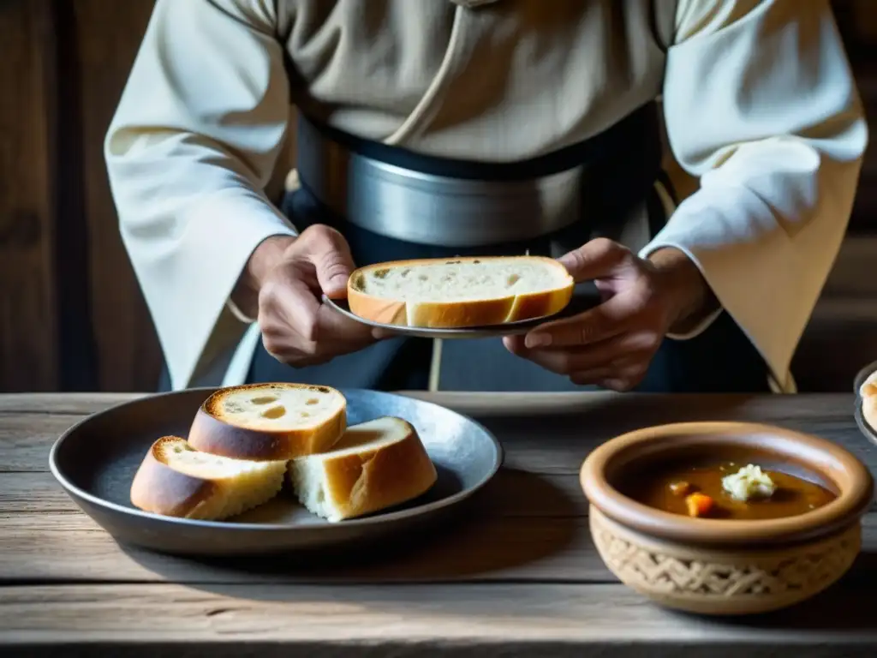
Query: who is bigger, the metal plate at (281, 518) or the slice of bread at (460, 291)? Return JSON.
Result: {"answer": "metal plate"}
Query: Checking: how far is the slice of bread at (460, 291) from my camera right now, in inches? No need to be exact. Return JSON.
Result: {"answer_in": 47}
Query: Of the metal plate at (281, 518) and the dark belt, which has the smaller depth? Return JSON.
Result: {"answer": "metal plate"}
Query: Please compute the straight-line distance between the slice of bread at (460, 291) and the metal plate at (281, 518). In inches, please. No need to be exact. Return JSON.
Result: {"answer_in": 11}
